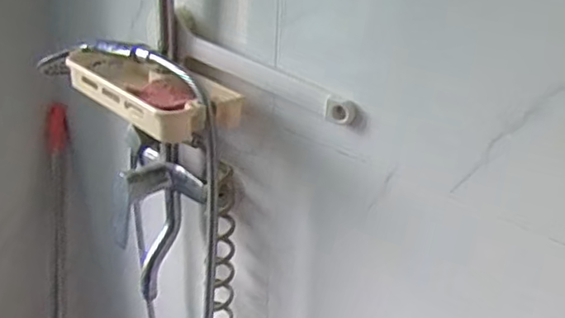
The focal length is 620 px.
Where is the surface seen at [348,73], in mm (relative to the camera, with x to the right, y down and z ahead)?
(71, -91, 665)

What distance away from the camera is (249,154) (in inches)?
31.67

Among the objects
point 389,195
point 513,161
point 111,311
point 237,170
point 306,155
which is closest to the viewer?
point 513,161

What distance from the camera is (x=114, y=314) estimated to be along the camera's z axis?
1.340 m

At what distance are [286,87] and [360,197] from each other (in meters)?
0.152

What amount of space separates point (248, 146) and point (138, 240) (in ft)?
0.993

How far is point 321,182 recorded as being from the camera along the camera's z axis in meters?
0.734

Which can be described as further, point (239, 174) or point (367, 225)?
point (239, 174)

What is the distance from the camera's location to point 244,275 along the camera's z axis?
3.000 ft

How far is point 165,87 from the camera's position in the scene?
0.800 m

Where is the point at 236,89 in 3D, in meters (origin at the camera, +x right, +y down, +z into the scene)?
(-0.055, -0.084, 0.756)

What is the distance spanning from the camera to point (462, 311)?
2.039 feet

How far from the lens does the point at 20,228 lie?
1.254 metres

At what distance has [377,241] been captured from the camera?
0.683 metres

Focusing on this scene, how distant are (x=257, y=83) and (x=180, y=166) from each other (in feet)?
0.693

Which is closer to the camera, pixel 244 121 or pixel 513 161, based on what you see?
pixel 513 161

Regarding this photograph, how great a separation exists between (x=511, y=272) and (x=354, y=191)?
18.6cm

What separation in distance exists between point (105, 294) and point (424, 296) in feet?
2.818

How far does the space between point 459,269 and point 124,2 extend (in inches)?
30.72

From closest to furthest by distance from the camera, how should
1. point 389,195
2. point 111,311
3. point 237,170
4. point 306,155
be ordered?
1. point 389,195
2. point 306,155
3. point 237,170
4. point 111,311

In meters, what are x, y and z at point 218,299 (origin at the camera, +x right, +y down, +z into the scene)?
(-0.089, 0.195, 0.874)

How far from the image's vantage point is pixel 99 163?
1.151m

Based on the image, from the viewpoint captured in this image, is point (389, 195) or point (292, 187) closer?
point (389, 195)
